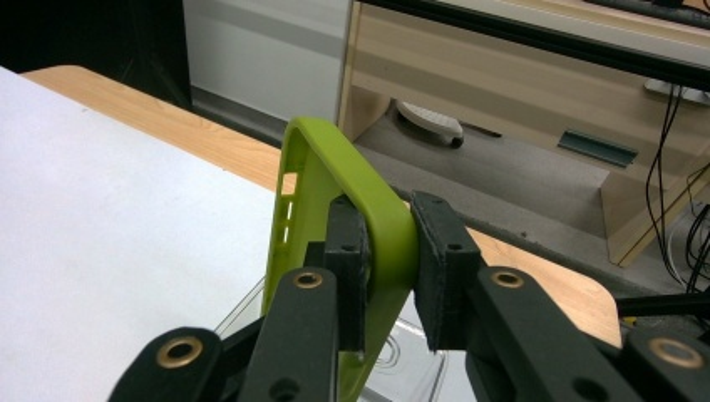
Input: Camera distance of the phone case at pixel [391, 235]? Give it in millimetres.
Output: ~89 millimetres
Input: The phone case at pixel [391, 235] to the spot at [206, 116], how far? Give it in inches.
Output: ~70.2 inches
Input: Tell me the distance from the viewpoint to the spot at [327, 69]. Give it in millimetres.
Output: ~1410 millimetres
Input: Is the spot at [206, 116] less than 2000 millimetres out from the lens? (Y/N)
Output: Y
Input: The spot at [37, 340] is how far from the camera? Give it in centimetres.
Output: ~21.7 centimetres
